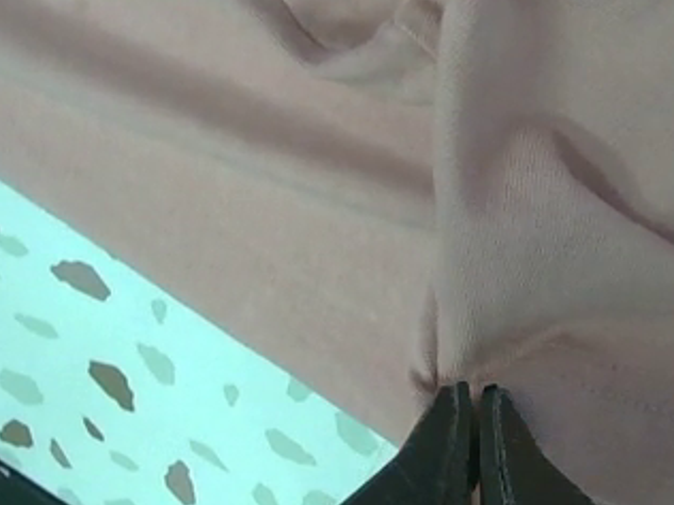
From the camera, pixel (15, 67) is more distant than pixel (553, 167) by 6.2 centimeters.
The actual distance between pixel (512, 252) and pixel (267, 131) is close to 6.3 centimeters.
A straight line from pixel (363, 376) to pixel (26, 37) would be 11.1 centimeters long.
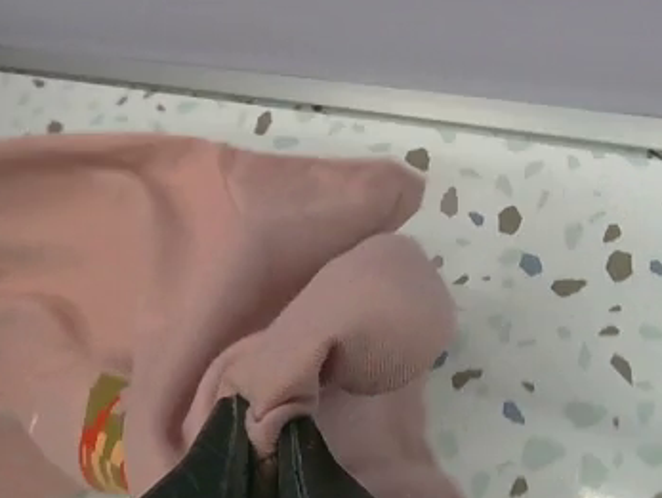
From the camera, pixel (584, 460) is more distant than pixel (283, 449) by 30.5 centimeters.
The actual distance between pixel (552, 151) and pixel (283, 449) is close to 41.4 centimeters.
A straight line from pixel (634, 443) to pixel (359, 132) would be 27.2 centimeters long.
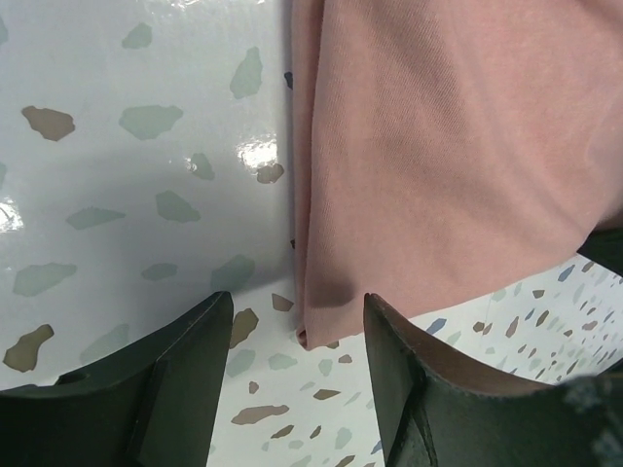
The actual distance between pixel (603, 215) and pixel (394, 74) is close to 18.4 centimeters.
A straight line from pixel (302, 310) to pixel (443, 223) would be 7.2 centimeters long.
